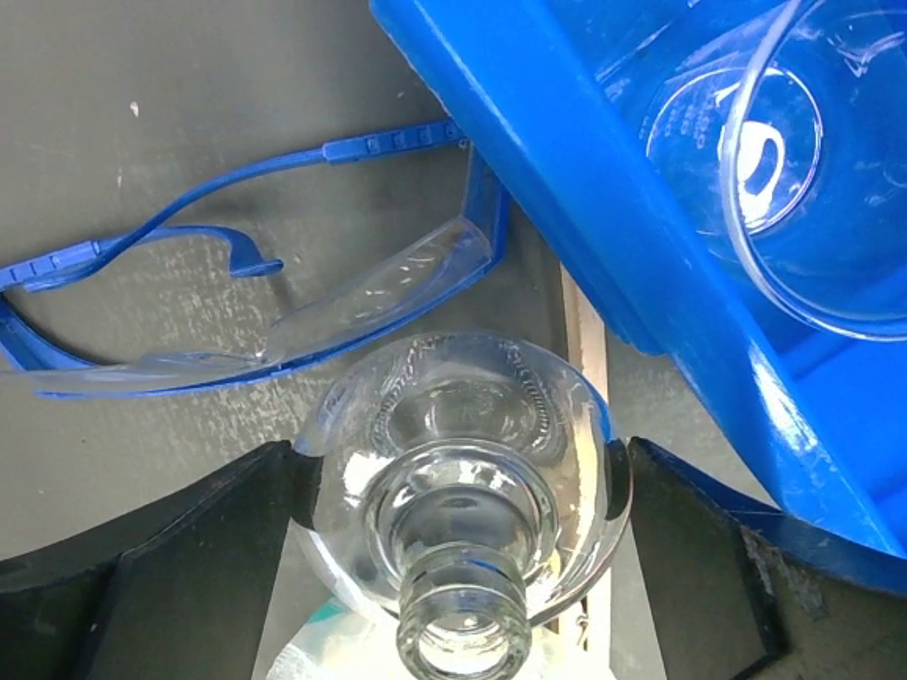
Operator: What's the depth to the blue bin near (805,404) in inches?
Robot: 3.6
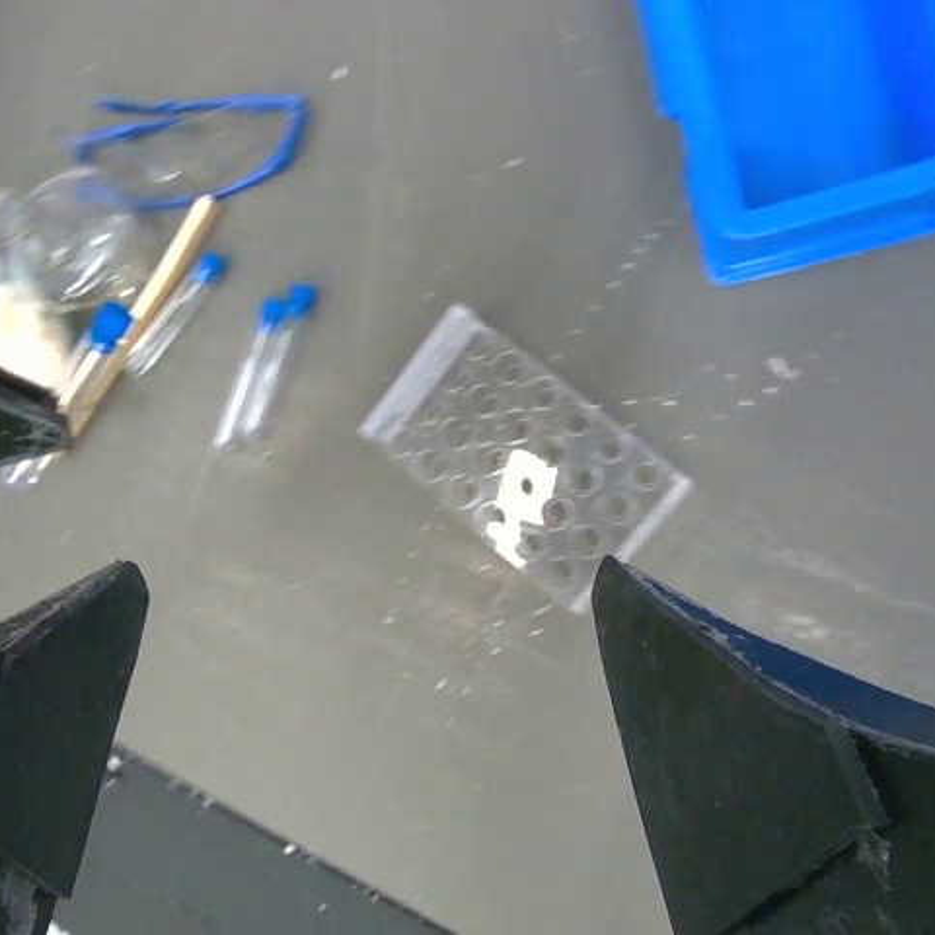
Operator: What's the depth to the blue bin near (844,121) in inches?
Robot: 13.0
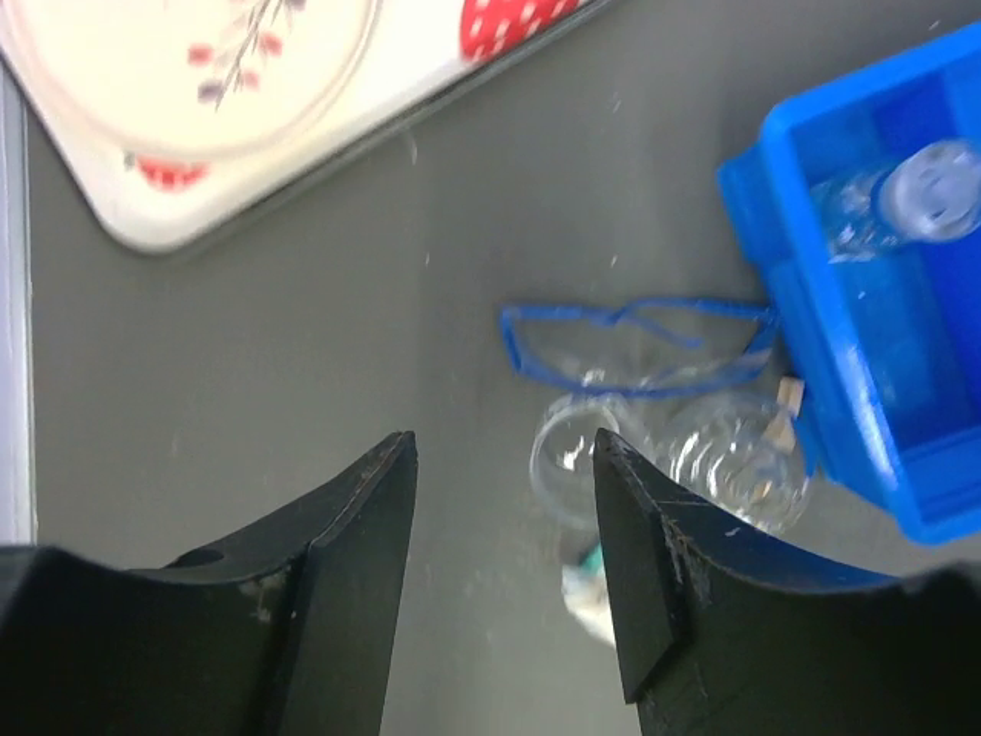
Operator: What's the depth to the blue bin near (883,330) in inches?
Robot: 12.8
